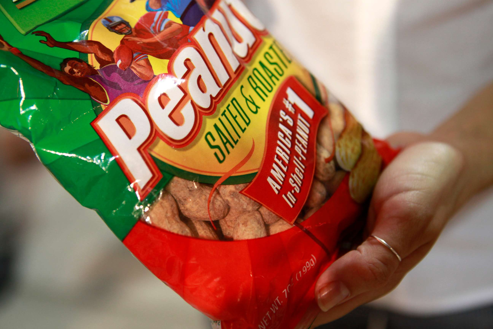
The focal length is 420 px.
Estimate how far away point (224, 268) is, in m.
0.17
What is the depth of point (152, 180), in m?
0.17
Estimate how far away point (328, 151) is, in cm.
21.0
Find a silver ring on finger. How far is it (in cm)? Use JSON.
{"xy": [388, 246], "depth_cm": 19.7}
